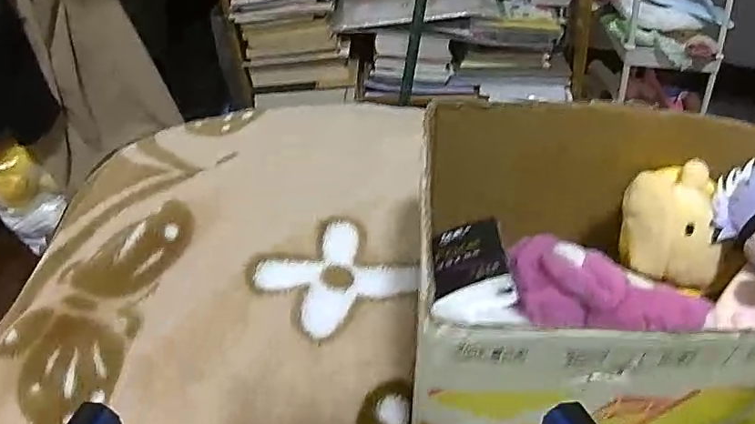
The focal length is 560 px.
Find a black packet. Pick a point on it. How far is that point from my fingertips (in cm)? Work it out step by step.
Where the fingertips would meet: at (331, 401), depth ≈ 13.1 cm
Black packet: at (468, 254), depth ≈ 29.0 cm
Forward = object depth - fingertip depth = 29.0 - 13.1 = 15.9 cm
Right of the fingertips ≈ 7.2 cm
Down from the fingertips ≈ -3.5 cm
Straight-line distance = √(forward² + right² + down²) = √(15.9² + 7.2² + (-3.5)²) = 17.8 cm
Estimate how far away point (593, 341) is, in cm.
17.0
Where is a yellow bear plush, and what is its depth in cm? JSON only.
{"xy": [668, 227], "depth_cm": 24.8}
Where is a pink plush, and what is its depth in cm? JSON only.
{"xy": [596, 290], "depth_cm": 24.6}
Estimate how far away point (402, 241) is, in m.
0.362
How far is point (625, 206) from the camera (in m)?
0.261
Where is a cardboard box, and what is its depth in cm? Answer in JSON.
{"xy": [641, 390], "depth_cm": 19.4}
